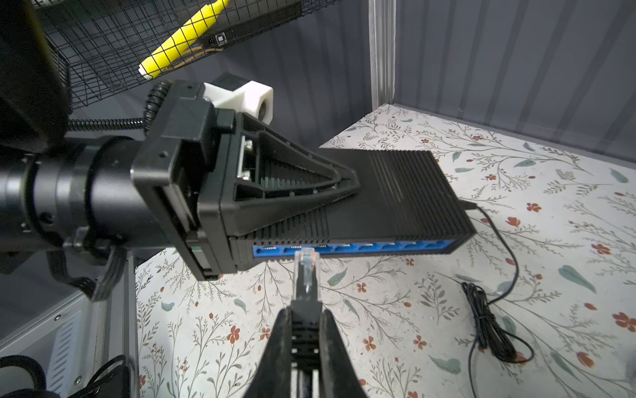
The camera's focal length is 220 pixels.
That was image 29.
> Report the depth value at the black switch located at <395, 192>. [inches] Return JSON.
{"value_in": 5.5}
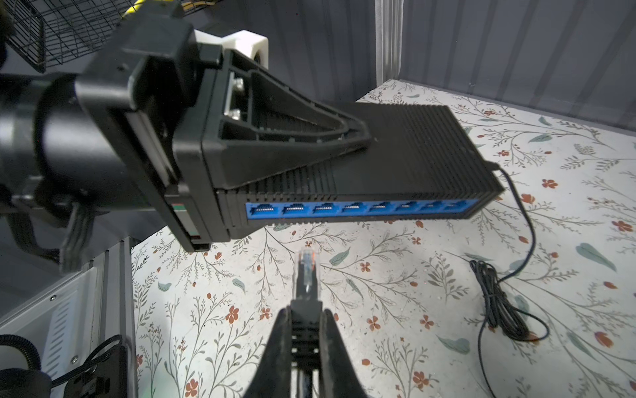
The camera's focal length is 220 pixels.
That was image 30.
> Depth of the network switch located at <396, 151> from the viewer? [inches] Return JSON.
{"value_in": 4.7}
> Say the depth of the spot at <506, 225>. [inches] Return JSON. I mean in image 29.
{"value_in": 12.3}
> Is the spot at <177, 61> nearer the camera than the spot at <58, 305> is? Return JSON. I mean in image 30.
{"value": true}
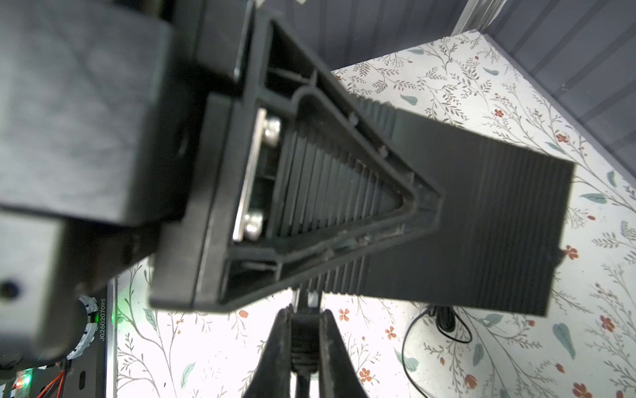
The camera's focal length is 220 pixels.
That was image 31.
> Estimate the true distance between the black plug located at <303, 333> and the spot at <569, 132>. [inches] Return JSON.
{"value_in": 20.2}
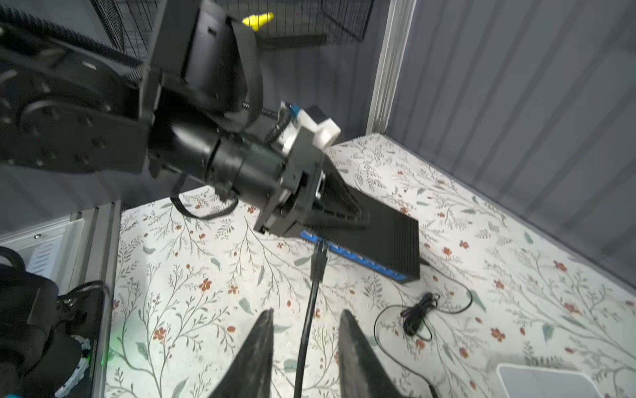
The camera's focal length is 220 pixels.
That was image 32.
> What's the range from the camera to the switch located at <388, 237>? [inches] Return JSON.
{"value_in": 9.1}
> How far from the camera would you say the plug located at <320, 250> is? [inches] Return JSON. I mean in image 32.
{"value_in": 8.0}
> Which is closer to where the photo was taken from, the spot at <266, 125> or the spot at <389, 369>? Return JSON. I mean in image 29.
{"value": "spot at <266, 125>"}
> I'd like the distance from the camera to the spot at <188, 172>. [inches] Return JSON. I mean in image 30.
{"value_in": 3.1}
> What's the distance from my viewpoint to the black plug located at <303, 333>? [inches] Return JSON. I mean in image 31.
{"value_in": 3.1}
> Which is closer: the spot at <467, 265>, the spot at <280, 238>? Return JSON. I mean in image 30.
{"value": "spot at <467, 265>"}
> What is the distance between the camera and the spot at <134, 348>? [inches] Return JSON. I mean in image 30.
{"value_in": 11.8}
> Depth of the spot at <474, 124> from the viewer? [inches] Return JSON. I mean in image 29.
{"value_in": 18.7}
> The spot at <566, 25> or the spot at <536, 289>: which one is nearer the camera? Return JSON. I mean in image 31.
{"value": "spot at <536, 289>"}
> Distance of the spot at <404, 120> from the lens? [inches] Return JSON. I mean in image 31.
{"value_in": 3.3}
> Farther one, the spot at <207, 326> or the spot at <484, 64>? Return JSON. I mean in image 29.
{"value": "spot at <484, 64>"}
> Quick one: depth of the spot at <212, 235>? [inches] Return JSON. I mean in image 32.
{"value_in": 16.8}
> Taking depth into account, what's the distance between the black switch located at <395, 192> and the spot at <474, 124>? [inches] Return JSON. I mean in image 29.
{"value_in": 18.6}
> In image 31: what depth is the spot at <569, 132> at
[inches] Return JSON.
{"value_in": 13.8}
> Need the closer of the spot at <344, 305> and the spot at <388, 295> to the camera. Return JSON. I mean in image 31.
{"value": "spot at <388, 295>"}
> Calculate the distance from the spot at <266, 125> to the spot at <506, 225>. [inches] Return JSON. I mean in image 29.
{"value_in": 14.3}
